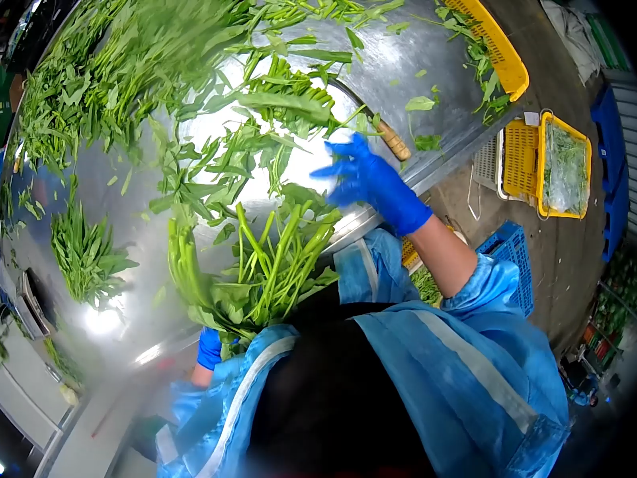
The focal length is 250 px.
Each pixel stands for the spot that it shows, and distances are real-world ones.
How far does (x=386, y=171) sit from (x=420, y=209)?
0.062 meters

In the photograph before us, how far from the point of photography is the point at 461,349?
0.565 ft

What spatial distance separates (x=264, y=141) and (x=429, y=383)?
40.5 cm

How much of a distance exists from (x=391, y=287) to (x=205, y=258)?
0.374m

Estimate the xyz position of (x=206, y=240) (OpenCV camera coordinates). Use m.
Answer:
(-0.229, 0.004, 0.469)

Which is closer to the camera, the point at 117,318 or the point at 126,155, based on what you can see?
the point at 126,155

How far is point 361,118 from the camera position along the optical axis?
0.408 m

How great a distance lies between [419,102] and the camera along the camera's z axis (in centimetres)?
40.1

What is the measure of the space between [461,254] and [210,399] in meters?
0.362

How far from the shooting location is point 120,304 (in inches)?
20.60

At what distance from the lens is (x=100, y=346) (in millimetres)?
574

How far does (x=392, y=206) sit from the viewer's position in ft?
0.938

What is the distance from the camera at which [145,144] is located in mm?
397

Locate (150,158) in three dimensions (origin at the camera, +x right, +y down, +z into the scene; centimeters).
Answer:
(-34.6, -16.9, 40.2)

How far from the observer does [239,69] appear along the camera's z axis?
0.363m

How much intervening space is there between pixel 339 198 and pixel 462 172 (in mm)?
1310

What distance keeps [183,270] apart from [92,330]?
840 mm

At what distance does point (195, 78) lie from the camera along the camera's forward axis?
1.170 feet

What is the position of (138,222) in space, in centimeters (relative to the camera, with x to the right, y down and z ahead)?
(-41.1, -3.6, 45.1)
